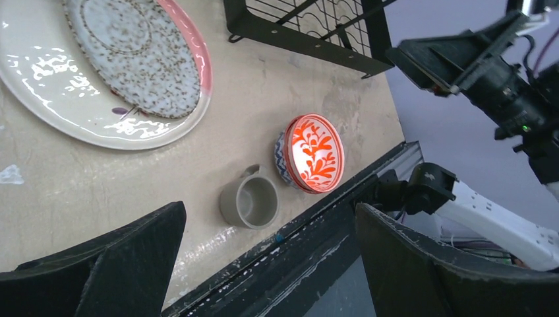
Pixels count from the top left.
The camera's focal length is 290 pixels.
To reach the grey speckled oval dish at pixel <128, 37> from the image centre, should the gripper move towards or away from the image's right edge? away from
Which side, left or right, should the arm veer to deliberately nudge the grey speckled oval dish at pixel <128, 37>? left
